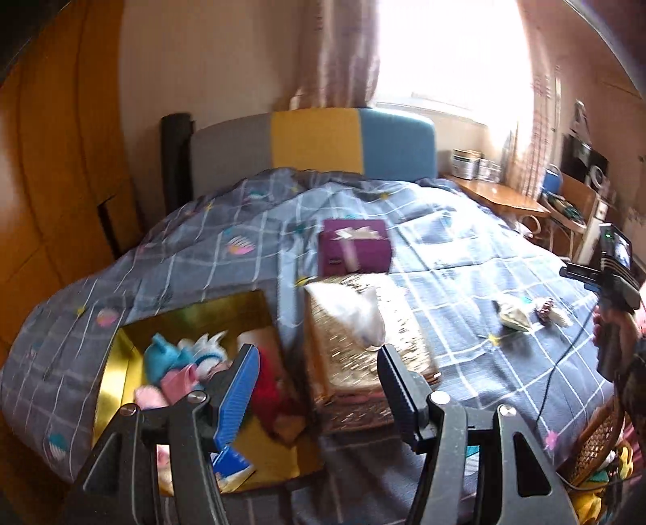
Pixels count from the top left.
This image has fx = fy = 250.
Find the distance between the glittery lid at column 408, row 323 and the camera. (Unit: cm) Reply in plain English. The estimated depth of the glittery lid at column 408, row 323 from the camera is 24.2cm.
nearer the camera? the surface at column 505, row 154 or the surface at column 502, row 369
Reply in plain English. Between the surface at column 502, row 369 and the surface at column 505, row 154, the nearer to the camera turns out to be the surface at column 502, row 369.
Length of the straight line joining the glittery lid at column 408, row 323 and the surface at column 407, row 338, in cm? Reply in plain English. Straight-line distance, the glittery lid at column 408, row 323 to the surface at column 407, row 338: 2.0cm.
Tell me the distance from the viewpoint to the surface at column 267, row 371. (Unit: cm) Reply in plain English. The depth at the surface at column 267, row 371 is 27.1cm.
How far away from the viewer does the surface at column 314, row 220 sit, in cm? Reply in plain English. The surface at column 314, row 220 is at a depth of 65.5cm.
If you stretched a string from the surface at column 314, row 220 straight to the surface at column 247, row 447, how long would it be, in cm? Reply in plain English. distance from the surface at column 314, row 220 to the surface at column 247, row 447 is roughly 55.8cm
which one closer to camera, the surface at column 233, row 280 or the surface at column 247, row 447? Reply in plain English. When the surface at column 233, row 280 and the surface at column 247, row 447 are compared by distance to the camera, the closer is the surface at column 247, row 447.
